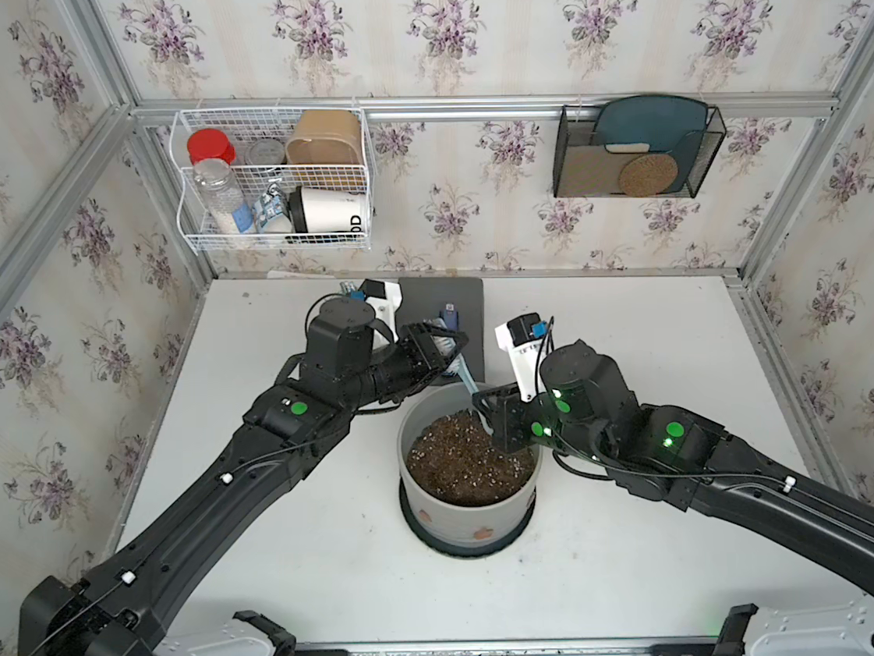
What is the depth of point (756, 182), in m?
1.097
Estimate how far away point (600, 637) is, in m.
0.785
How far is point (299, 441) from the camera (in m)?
0.517
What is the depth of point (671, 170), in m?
0.982
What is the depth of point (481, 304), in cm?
115.6
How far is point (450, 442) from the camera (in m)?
0.867
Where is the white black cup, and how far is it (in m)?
(313, 210), 0.950 m
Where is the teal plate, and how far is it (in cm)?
(676, 132), 95.3 cm
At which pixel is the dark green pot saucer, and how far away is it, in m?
(463, 550), 0.834 m
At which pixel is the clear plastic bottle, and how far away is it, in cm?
(220, 197), 92.5 cm
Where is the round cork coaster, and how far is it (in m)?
(642, 175), 0.987 m
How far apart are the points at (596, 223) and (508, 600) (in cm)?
74.2
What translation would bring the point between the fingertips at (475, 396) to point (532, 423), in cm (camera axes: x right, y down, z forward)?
5.8, 1.6, -10.6
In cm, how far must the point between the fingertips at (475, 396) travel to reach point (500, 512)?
15.3
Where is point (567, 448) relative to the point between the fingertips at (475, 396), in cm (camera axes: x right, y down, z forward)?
8.9, 3.6, -13.4
